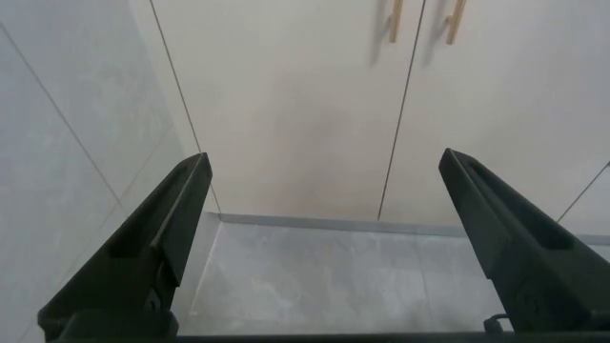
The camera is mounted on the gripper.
> Which is farther from the spot the photo was taken from, the surface at (482,191) or the surface at (358,95)? Use a full sentence.
Given the surface at (482,191) and the surface at (358,95), the farther one from the lens is the surface at (358,95).
> Which is farther from the spot the photo was taken from, the surface at (36,291) or the cabinet doors at (315,105)? Use a full sentence.
Given the surface at (36,291) and the cabinet doors at (315,105), the farther one from the lens is the cabinet doors at (315,105).
> Which is farther from the spot the photo was taken from, the surface at (457,144) or the surface at (56,221)? Use a full sentence.
Given the surface at (457,144) and the surface at (56,221), the farther one from the lens is the surface at (457,144).
